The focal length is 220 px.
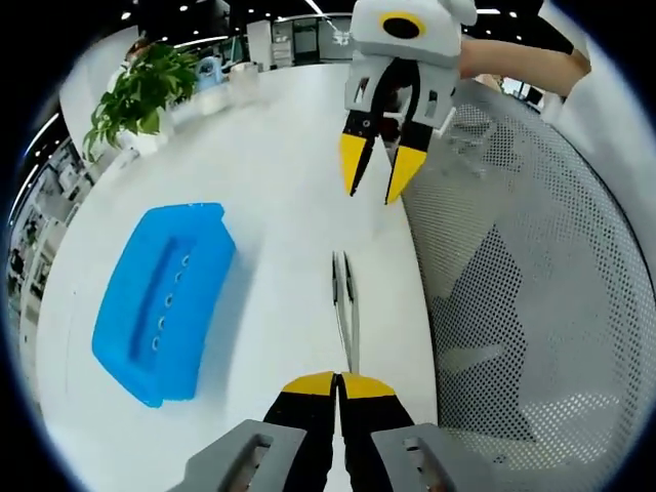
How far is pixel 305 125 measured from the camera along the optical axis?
1.118 ft

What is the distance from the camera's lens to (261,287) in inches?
7.02

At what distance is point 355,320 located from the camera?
164 mm

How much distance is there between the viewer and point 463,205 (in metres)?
0.189

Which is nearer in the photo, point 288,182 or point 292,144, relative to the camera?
point 288,182

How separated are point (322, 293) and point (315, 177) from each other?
15.4cm

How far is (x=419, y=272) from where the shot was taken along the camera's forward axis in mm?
184

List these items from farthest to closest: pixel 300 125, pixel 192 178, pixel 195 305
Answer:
pixel 300 125 → pixel 192 178 → pixel 195 305

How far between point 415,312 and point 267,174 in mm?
244

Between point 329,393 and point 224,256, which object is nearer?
point 329,393

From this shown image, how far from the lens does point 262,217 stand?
21.9cm

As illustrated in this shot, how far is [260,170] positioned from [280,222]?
0.113 meters

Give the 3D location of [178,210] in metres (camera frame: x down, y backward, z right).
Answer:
(-0.055, -0.165, -0.158)

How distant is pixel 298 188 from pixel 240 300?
0.480 ft

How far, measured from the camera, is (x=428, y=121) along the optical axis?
120 millimetres

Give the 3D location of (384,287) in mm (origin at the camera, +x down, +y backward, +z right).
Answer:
(17, -177, 38)

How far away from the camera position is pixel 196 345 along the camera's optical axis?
0.136m
